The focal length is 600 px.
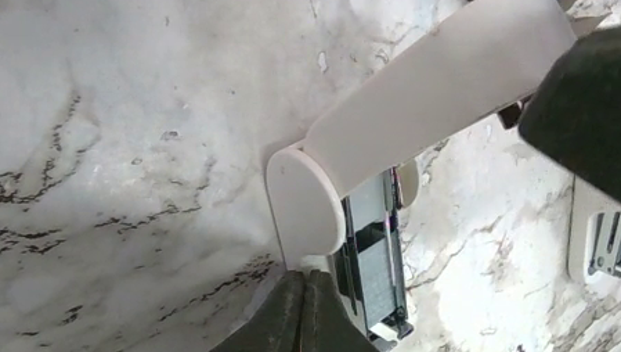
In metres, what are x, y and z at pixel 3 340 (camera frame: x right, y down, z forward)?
(-0.058, 0.031, 0.113)

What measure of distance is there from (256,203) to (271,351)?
56 mm

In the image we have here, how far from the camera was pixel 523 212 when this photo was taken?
0.224 m

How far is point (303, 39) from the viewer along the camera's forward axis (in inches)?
5.62

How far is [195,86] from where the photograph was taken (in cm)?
12.8

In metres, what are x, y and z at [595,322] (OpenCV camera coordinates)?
(0.144, 0.074, 0.293)

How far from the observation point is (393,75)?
0.323ft

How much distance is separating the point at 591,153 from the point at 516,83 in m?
0.023

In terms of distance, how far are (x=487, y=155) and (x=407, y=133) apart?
0.351 feet

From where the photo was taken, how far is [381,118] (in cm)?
10.5

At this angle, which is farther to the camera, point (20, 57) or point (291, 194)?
point (291, 194)

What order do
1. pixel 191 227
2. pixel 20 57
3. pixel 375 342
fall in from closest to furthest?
1. pixel 20 57
2. pixel 191 227
3. pixel 375 342

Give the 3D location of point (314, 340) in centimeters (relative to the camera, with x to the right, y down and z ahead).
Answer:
(0.1, 2.7, 9.6)

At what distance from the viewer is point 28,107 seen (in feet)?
0.354

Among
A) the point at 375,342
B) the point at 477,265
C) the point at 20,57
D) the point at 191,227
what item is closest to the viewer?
the point at 20,57

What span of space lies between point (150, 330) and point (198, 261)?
18 millimetres

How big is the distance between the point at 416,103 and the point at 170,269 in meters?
0.067

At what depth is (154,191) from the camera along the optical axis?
126 mm

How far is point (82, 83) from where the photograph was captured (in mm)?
113

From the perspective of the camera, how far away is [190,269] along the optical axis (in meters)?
0.135

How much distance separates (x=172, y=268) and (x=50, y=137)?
38 mm

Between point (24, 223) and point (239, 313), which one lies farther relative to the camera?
point (239, 313)
